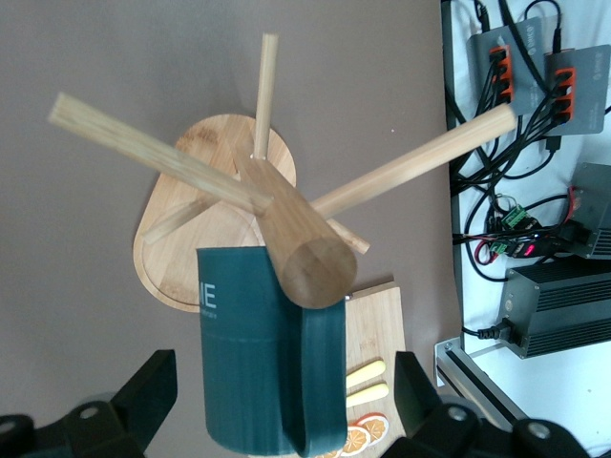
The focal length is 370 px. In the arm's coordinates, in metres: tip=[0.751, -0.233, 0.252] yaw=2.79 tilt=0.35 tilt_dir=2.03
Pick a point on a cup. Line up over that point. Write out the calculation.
Cup: pixel (272, 352)
Spot straight below the gripper: (285, 373)
Offset right in the picture ≈ -0.006 m
Offset up in the picture ≈ 0.015 m
Picture right, in the arm's axes = (cos(yaw), sin(yaw)) = (cos(2.79), sin(2.79)) = (-0.939, 0.344)
Picture up, in the arm's axes = (-sin(yaw), cos(yaw)) = (-0.344, -0.939)
Move = offset right * picture right + offset up * picture up = -0.006 * (-0.939, 0.344) + 0.015 * (-0.344, -0.939) = (0.000, -0.016) m
Goal = tip + move = (0.751, -0.233) + (0.000, -0.016) = (0.751, -0.249) m
Distance to move = sqrt(0.000^2 + (-0.016)^2) = 0.016 m
Lined up to begin with (within 0.02 m)? 0.016 < 0.02, so yes
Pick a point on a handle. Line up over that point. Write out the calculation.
Handle: pixel (376, 391)
Spot straight below the gripper: (285, 373)
Offset right in the picture ≈ 0.163 m
Offset up in the picture ≈ -0.253 m
Picture right, in the arm's axes = (cos(yaw), sin(yaw)) = (cos(2.79), sin(2.79)) = (-0.939, 0.344)
Picture up, in the arm's axes = (-sin(yaw), cos(yaw)) = (-0.344, -0.939)
Move = offset right * picture right + offset up * picture up = 0.163 * (-0.939, 0.344) + (-0.253) * (-0.344, -0.939) = (-0.066, 0.294) m
Goal = tip + move = (0.751, -0.233) + (-0.066, 0.294) = (0.685, 0.061) m
Distance to move = sqrt((-0.066)^2 + 0.294^2) = 0.301 m
Lined up to begin with (within 0.02 m)? 0.301 >= 0.02, so no
